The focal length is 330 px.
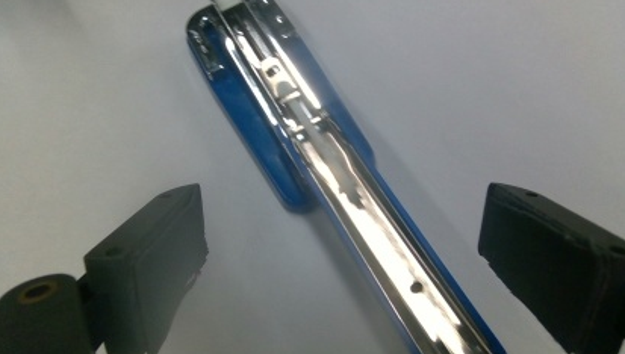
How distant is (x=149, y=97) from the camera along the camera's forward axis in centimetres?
18.4

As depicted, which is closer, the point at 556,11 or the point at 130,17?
the point at 556,11

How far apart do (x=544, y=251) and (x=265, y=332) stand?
105 millimetres

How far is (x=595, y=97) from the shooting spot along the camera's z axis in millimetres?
162

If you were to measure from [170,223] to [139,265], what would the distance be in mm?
14

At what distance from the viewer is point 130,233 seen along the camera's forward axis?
0.069 meters

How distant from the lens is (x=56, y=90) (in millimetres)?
191

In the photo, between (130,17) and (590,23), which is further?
(130,17)

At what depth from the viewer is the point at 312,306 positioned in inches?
5.38

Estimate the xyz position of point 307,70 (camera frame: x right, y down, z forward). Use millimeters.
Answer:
(-2, -52, 161)

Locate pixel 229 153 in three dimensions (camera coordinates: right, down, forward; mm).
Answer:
(-42, -12, 166)

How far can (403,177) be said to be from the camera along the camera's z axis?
15.4 centimetres

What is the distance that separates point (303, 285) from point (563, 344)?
0.301ft

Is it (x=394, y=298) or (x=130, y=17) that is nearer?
(x=394, y=298)

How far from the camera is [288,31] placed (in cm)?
17.1

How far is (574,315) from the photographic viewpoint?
0.066 meters

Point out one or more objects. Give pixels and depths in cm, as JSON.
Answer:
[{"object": "chrome rail", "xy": [332, 171], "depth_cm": 12.3}]

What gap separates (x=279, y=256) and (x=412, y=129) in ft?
0.292
